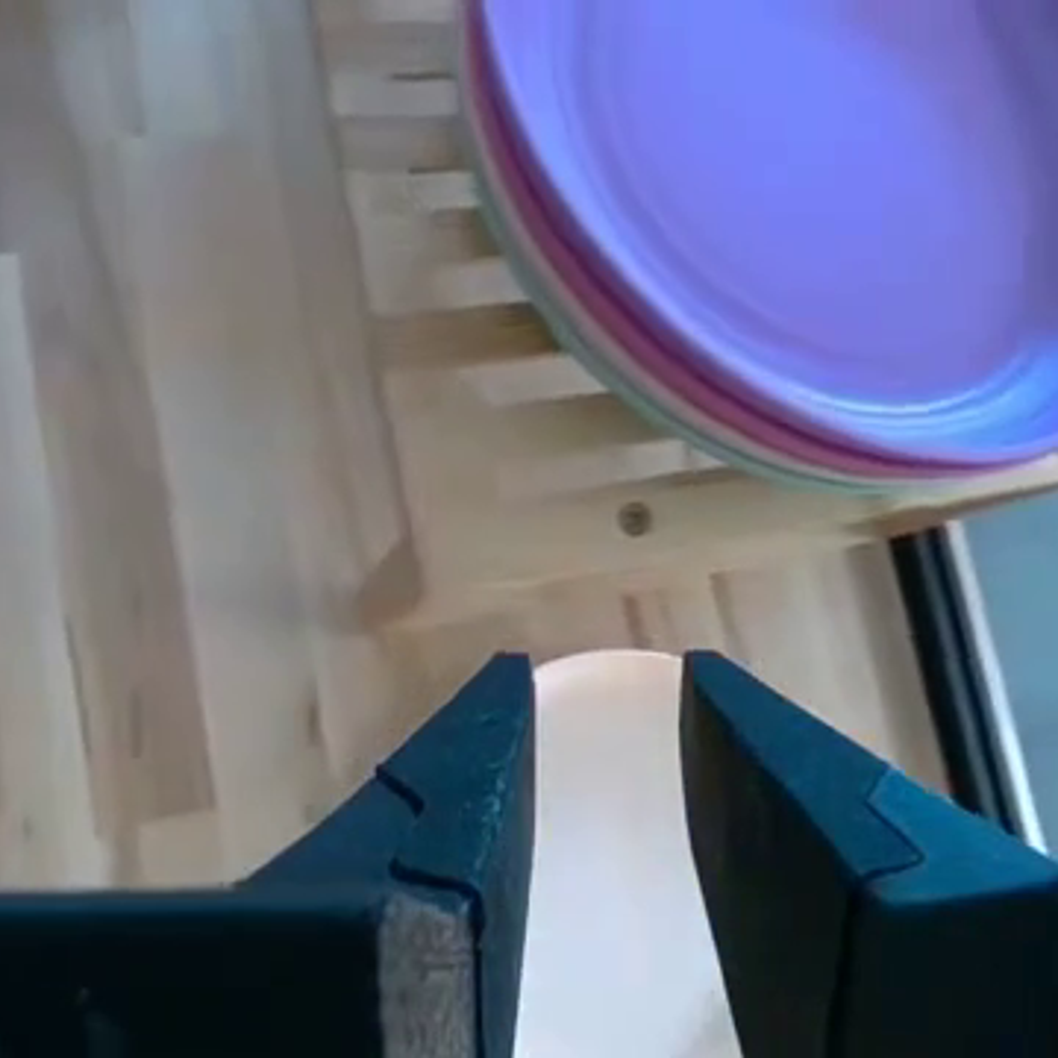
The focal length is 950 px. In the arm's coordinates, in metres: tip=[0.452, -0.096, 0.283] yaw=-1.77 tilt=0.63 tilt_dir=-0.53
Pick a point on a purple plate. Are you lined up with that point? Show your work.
Purple plate: pixel (868, 189)
Where the gripper would land if lowered straight down: (380, 734)
Offset right in the image ≈ 0.096 m
Offset up in the image ≈ 0.131 m
Image right, in the arm's axes = (cos(yaw), sin(yaw)) = (cos(-1.77), sin(-1.77)) = (-0.198, -0.980)
Image up, in the arm's axes = (-sin(yaw), cos(yaw)) = (0.980, -0.198)
Move = offset right × image right + offset up × image up = 0.096 × (-0.198, -0.980) + 0.131 × (0.980, -0.198) = (0.109, -0.120) m
Target = tip + move = (0.452, -0.096) + (0.109, -0.120) = (0.561, -0.216) m
Distance to move = √(0.109² + (-0.120)²) = 0.162 m
Lined up (within 0.02 m)? 0.162 ≥ 0.02, so no
